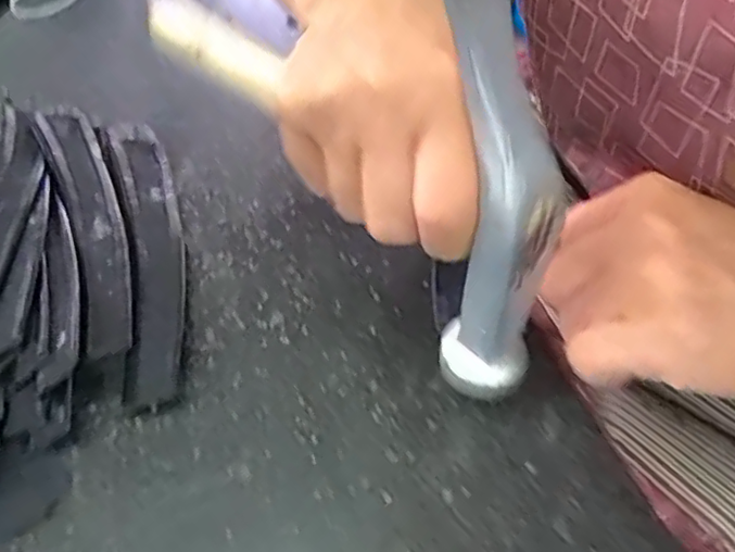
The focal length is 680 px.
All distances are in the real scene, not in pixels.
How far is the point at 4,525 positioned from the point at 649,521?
209 millimetres

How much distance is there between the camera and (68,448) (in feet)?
0.787

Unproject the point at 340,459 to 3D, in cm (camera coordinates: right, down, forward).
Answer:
(-0.9, 6.3, 23.4)

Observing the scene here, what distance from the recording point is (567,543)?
0.691 ft

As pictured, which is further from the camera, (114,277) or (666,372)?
(114,277)

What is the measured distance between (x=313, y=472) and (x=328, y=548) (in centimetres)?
2.6

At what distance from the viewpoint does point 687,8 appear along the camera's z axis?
0.222 m

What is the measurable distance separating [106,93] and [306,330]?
12.94 inches

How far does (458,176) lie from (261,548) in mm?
131

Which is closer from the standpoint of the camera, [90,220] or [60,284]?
[60,284]

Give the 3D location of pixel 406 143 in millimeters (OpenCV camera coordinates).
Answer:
(11, -38, 196)

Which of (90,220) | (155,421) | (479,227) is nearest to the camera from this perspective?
(479,227)

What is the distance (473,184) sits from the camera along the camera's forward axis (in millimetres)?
193

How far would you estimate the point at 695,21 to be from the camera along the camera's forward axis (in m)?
0.221

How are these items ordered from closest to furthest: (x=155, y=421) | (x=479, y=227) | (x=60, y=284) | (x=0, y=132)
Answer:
(x=479, y=227), (x=155, y=421), (x=60, y=284), (x=0, y=132)

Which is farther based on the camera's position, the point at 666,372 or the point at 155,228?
the point at 155,228

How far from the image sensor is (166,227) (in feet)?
1.013

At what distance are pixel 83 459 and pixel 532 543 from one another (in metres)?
0.155

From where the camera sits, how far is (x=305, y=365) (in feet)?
0.857

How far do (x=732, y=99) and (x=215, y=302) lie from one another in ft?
0.674

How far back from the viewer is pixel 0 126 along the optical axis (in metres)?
0.346

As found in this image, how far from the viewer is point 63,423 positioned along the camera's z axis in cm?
24.2

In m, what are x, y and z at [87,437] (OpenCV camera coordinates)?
(-0.101, 0.058, 0.243)
